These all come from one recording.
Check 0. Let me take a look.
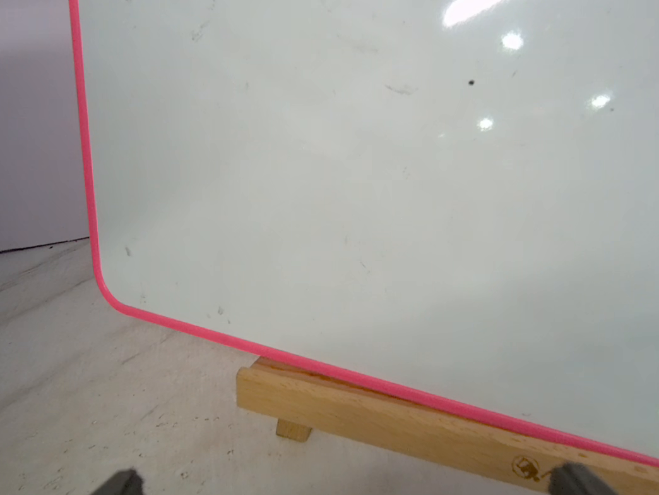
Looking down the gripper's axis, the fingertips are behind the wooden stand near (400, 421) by 0.075 m.
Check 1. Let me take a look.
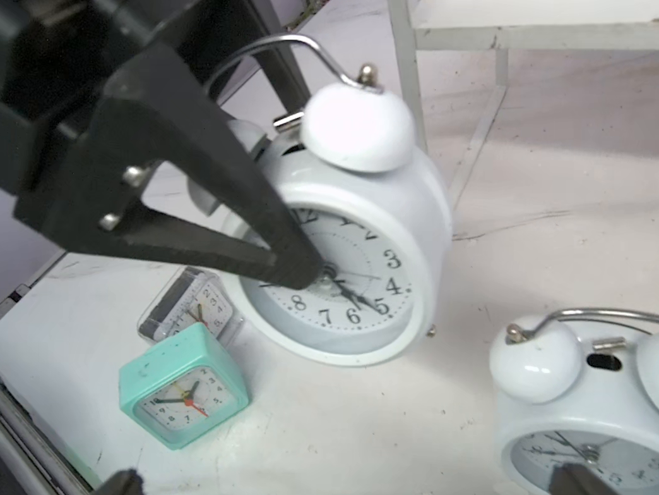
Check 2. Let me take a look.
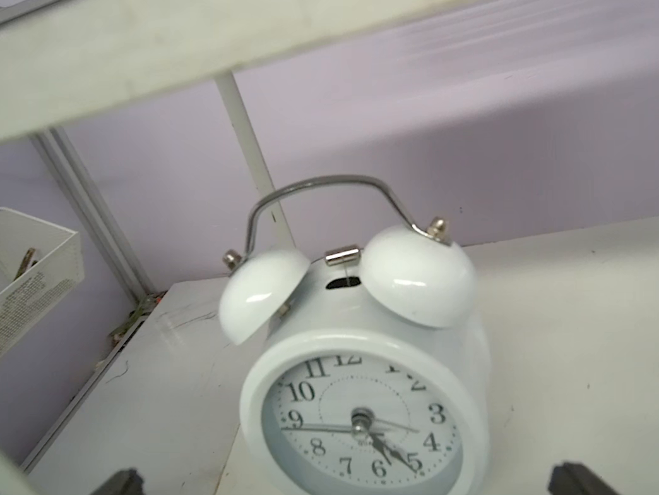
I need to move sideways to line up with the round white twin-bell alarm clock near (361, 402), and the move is 0.005 m to the right.
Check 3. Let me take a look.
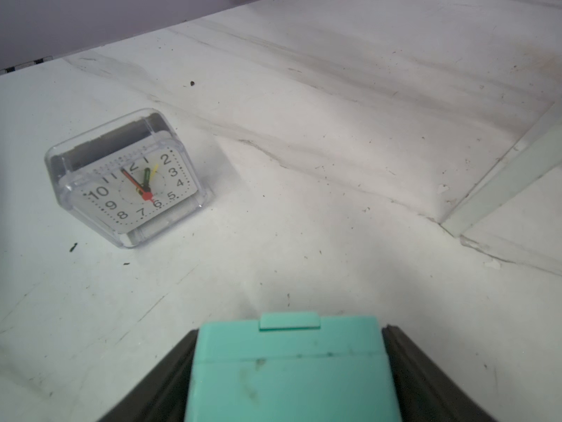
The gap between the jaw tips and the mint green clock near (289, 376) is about 0.029 m.
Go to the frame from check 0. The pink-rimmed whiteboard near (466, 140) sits 0.126 m from the gripper's fingertips.
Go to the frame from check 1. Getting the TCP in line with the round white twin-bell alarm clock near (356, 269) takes 0.003 m to the right and 0.012 m up.
